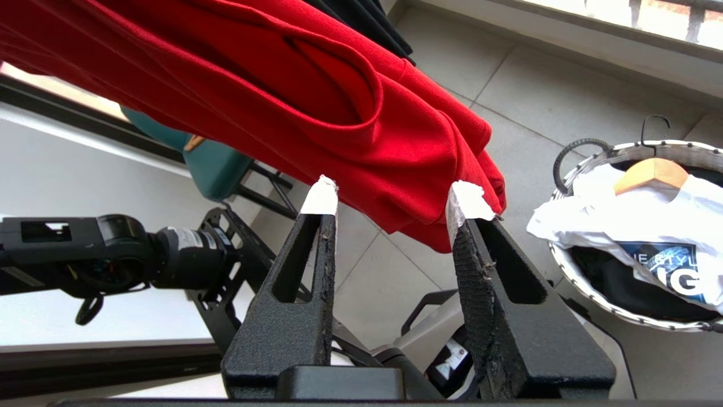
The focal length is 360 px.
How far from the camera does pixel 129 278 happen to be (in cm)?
44.4

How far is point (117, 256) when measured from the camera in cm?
41.9

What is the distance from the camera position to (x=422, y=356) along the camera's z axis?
38.46 inches

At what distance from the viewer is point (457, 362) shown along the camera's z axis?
93.9cm

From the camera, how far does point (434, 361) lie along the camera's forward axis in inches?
37.72

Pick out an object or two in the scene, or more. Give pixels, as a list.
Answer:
- wooden hanger [649,173]
- laundry basket [587,299]
